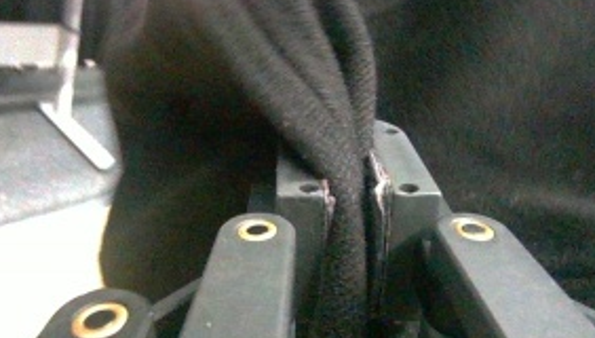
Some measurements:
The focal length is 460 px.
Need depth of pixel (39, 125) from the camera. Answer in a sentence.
The distance between the lens and pixel (39, 125) is 179.1 cm.

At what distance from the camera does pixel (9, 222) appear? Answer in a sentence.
Measured from the camera, pixel (9, 222) is 133.8 cm away.

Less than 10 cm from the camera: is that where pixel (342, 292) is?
Yes.

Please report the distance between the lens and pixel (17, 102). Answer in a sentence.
Pixel (17, 102) sits 187.0 cm from the camera.

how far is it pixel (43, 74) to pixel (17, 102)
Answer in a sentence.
In the real scene, pixel (43, 74) and pixel (17, 102) are separated by 28.6 cm, point to point.

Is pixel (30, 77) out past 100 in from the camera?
No.

